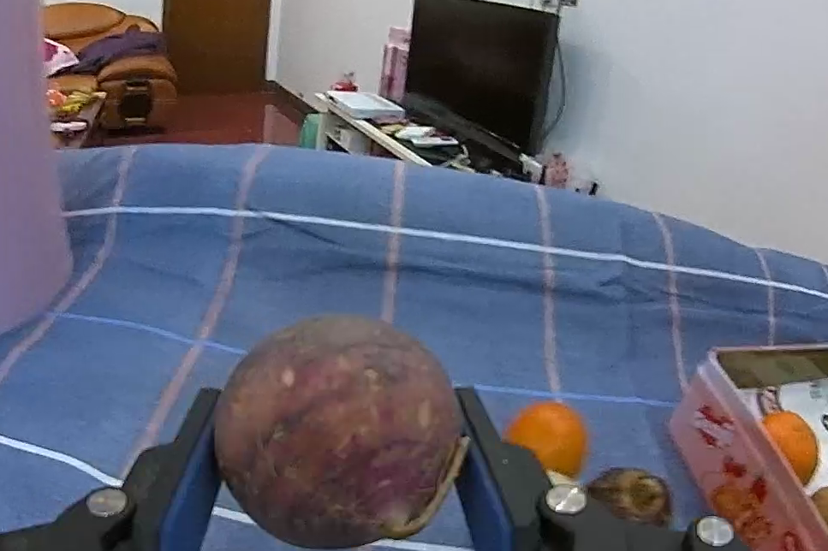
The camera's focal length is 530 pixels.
Where in the image can you see the blue checked cloth?
=> <181, 282>
What width must the gripper clear to close on the round purple-brown fruit, in cm? Round it. Don't use digits.
=> Five centimetres.
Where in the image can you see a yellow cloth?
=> No yellow cloth in this image.
Do you have the brown nut-like fruit in sight? Reply YES or NO.
=> YES.
